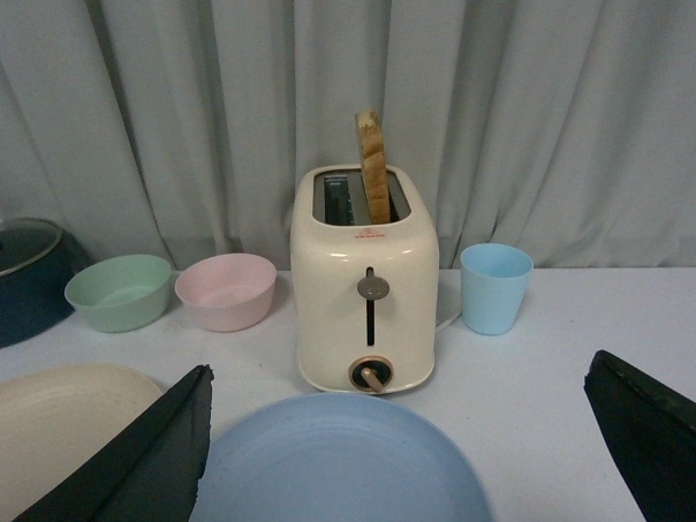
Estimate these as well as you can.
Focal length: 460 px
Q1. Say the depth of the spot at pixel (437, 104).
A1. 48 cm

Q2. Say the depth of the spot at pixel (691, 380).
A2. 45 cm

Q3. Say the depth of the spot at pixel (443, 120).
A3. 49 cm

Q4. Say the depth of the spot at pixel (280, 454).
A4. 37 cm

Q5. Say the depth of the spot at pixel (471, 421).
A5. 41 cm

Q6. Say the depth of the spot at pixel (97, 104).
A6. 49 cm

